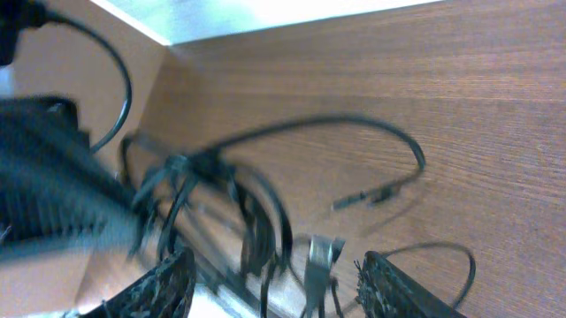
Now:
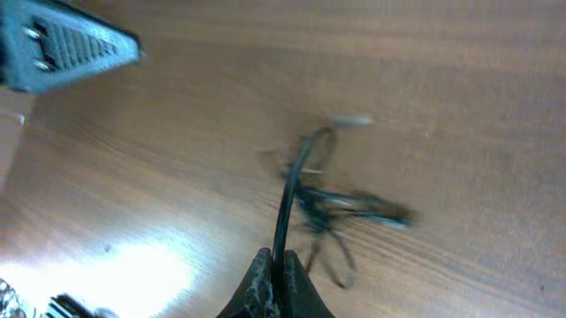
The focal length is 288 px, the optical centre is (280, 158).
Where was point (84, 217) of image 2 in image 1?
hidden
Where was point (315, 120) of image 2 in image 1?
[410, 184]
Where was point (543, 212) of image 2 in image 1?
out of view
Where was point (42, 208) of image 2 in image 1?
[124, 261]
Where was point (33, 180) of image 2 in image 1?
hidden
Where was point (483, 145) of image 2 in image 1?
out of view
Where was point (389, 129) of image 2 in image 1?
[525, 199]
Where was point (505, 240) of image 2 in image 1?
out of view
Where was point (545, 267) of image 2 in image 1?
out of view
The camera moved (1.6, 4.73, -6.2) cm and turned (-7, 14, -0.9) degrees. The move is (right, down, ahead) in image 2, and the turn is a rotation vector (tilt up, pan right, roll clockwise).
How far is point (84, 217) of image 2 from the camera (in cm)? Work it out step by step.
In image 1: hidden, so can't triangulate
Depth by eye ≈ 61.6 cm
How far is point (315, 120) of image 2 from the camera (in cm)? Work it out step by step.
In image 1: (410, 184)
Lens distortion: small
With the camera's turn undone = (410, 184) rotated by (7, -14, 0.9) degrees = (332, 149)
Parallax in y = 149 − 120 = 29 px
Pixels from centre = 149 − 158 = -9 px
Depth = (focal length × move down − pixels from centre × move ahead) ÷ parallax = (288 × 4.73 − (-9) × (-6.2)) ÷ 29 = (1362.24 − 55.8) ÷ 29 = 1306.44 ÷ 29 = 45.0 cm
